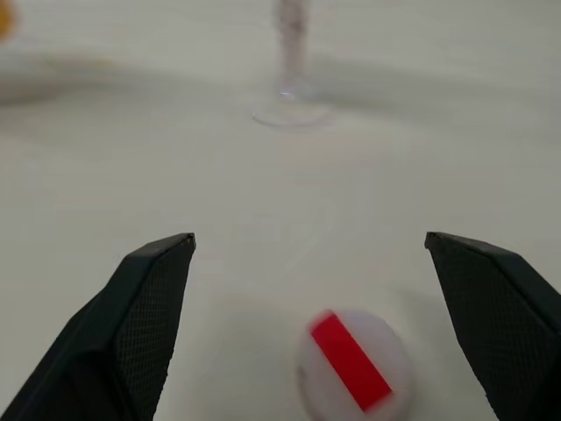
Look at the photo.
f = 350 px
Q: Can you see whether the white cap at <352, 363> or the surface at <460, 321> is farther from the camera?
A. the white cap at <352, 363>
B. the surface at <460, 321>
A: A
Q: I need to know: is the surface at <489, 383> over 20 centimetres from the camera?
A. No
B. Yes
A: A
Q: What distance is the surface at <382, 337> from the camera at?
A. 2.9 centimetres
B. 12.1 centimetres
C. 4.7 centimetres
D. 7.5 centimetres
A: B
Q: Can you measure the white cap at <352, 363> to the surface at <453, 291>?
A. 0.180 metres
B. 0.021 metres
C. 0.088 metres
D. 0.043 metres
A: D
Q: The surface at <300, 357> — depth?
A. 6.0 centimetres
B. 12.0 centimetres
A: B
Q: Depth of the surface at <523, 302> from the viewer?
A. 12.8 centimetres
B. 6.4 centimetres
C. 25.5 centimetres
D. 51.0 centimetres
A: B
